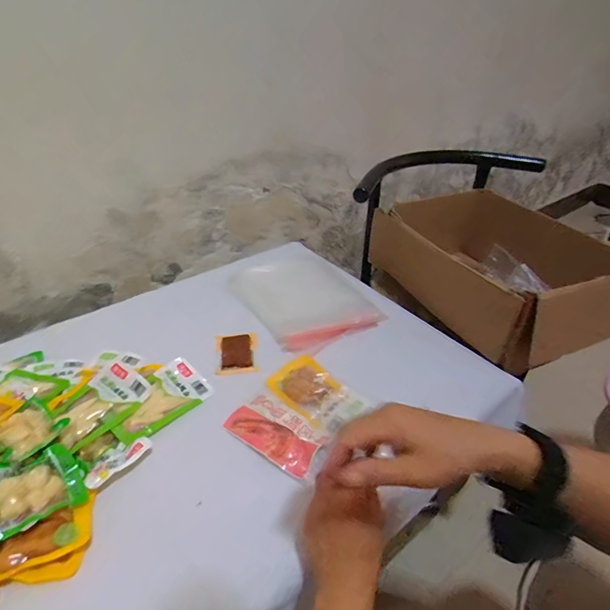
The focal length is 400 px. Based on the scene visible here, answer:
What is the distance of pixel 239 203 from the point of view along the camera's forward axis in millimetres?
1004

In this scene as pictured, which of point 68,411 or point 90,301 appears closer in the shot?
point 68,411

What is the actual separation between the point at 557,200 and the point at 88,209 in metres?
2.304

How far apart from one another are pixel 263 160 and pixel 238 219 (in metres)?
0.161

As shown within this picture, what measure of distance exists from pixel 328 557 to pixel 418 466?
142 millimetres

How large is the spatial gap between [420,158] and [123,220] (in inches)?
26.65

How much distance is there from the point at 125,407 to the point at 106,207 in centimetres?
47.0

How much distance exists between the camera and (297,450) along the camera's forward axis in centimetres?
50.1

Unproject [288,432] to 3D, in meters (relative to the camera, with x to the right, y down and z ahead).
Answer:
(-0.021, 0.167, 0.521)

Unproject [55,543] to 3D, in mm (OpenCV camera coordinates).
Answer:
(-251, 239, 400)

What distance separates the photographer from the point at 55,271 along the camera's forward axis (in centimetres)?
80.3

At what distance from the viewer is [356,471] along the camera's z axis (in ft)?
1.014

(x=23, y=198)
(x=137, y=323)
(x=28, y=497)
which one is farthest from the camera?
(x=137, y=323)

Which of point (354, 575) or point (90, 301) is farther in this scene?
point (90, 301)

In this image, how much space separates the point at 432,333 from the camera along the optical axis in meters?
0.709

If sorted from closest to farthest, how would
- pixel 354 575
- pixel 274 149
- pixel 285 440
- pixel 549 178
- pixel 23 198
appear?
pixel 354 575 < pixel 285 440 < pixel 23 198 < pixel 274 149 < pixel 549 178

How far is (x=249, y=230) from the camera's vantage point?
1.067m

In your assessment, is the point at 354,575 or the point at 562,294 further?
the point at 562,294

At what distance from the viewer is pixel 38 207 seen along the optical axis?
73.2 centimetres

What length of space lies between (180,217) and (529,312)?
0.745m

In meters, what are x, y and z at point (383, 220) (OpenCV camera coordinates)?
(0.156, -0.167, 0.789)

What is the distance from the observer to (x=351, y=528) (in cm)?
36.8

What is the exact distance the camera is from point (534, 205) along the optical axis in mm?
2100
